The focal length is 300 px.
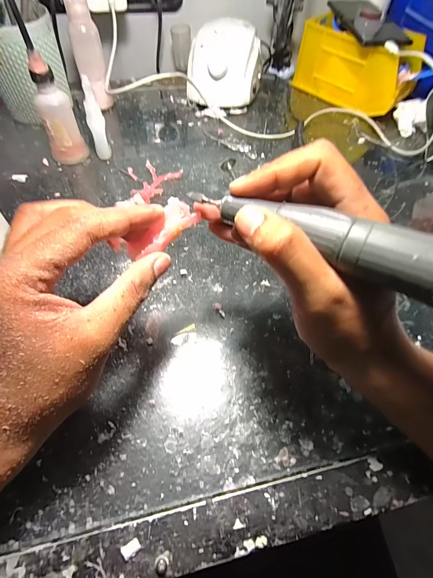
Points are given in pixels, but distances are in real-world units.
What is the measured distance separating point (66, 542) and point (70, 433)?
0.06 m

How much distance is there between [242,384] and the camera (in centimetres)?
24.1

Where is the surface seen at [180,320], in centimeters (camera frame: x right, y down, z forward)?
(-3.2, 2.8, 26.9)

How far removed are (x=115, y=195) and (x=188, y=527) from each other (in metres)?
0.32

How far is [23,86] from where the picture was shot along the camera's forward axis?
36.6 centimetres

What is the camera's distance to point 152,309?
0.27 metres

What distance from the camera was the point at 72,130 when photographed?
0.35 m

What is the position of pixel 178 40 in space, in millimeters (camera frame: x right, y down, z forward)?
(-59, -381, 464)

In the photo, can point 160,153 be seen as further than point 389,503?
Yes

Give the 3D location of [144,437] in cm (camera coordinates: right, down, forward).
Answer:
(-5.1, 10.6, 21.6)

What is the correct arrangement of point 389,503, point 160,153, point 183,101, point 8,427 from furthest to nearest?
point 183,101, point 160,153, point 389,503, point 8,427

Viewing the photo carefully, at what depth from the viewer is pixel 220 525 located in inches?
7.60

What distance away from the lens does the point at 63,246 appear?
0.15 meters

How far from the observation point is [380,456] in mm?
219

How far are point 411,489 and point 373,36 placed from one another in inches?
27.07

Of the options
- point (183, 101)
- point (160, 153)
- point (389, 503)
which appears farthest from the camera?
point (183, 101)

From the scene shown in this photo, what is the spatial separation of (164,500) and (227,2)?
65.6 centimetres

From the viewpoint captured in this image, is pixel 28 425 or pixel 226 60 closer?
pixel 28 425

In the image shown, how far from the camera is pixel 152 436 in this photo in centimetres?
21.6

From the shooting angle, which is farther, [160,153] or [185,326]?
[160,153]

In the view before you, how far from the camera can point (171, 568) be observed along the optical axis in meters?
0.18

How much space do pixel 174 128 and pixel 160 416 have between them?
38.7 centimetres

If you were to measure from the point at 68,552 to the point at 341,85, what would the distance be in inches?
24.61
